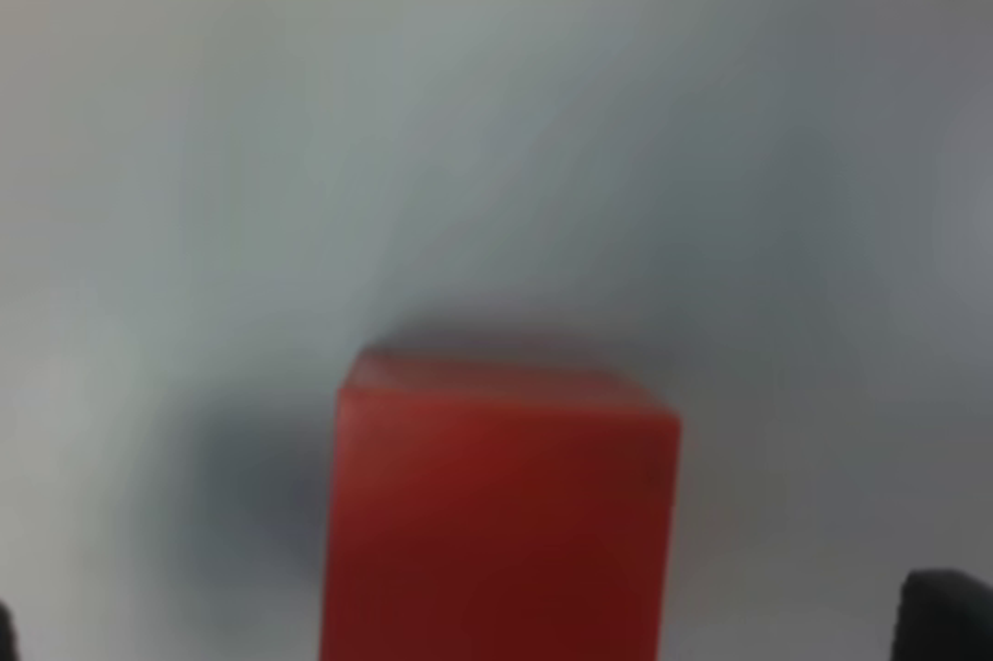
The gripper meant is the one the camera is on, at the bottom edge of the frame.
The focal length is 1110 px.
jaw alignment to the red block:
Right 0.7 cm and up 0.4 cm
the red block forward separation from fingertips along the approach axis:
1.5 cm
